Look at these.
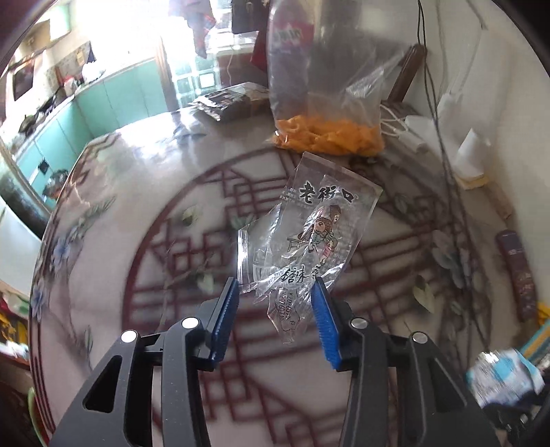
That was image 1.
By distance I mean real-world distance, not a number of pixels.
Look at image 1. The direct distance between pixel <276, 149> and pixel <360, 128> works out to 12.7 cm.
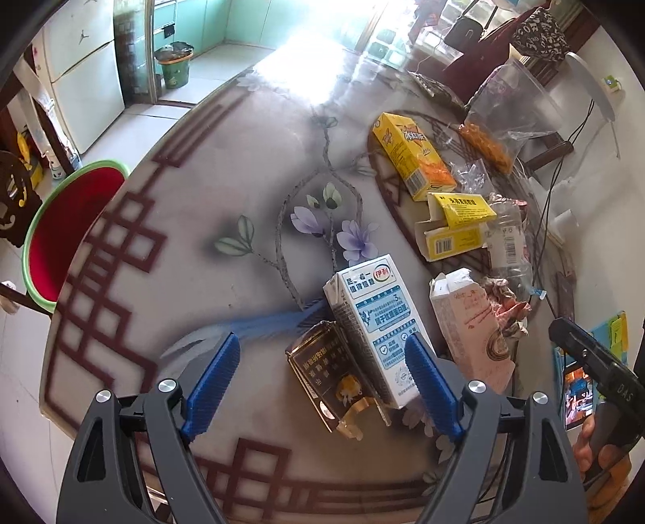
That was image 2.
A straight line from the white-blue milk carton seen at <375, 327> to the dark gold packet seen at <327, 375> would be 5.0 cm long.
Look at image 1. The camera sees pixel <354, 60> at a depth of 20.0 cm.
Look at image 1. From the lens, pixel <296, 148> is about 27.1 cm away.
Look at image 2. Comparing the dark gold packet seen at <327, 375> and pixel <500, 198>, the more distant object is pixel <500, 198>.
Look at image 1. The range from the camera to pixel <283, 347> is 15.5 cm.
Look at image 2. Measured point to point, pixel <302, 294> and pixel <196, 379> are 12.9 cm apart.
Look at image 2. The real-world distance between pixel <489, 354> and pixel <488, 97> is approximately 54.0 cm.
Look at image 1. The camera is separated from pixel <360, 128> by 25.6 cm.
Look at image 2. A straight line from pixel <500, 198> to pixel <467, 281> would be 24.4 cm long.
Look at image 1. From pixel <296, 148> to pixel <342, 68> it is 13.8 cm.
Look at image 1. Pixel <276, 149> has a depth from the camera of 28.8 cm.
